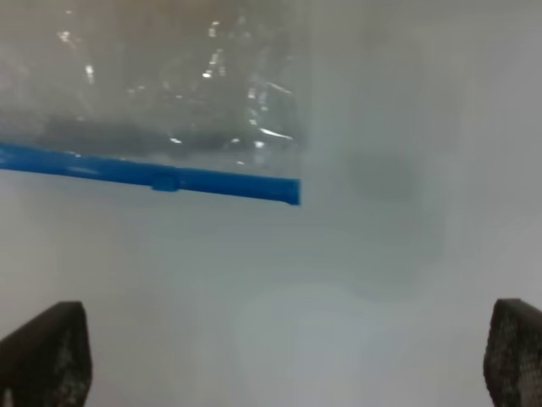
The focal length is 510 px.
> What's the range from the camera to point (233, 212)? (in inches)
About 8.7 inches.
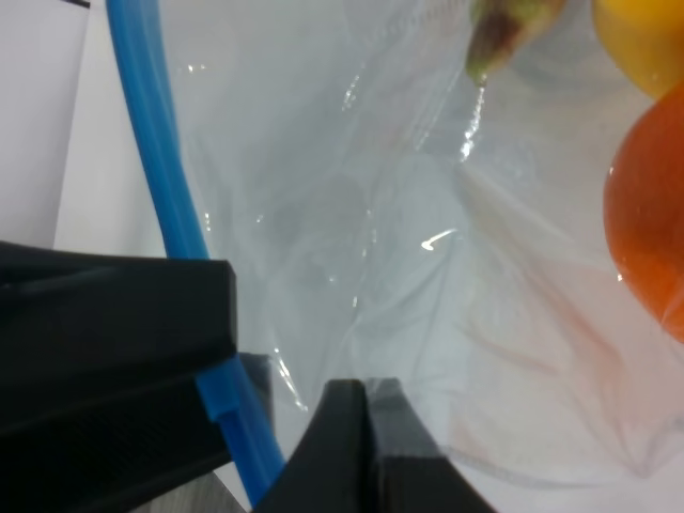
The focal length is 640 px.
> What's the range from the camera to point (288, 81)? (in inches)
About 15.2 inches.
